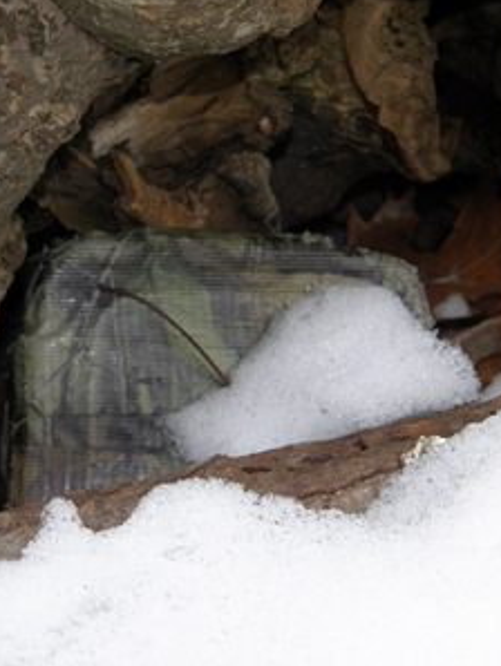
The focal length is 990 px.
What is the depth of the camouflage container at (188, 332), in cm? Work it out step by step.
Edge pixels: (11, 383), (425, 294)
Physical span ≈ 13.2 cm
Apparent span = √((425 - 11)² + (383 - 294)²) = 423 px
Distance = focal length × physical span / apparent span = 990 × 13.2 / 423 = 30.9 cm
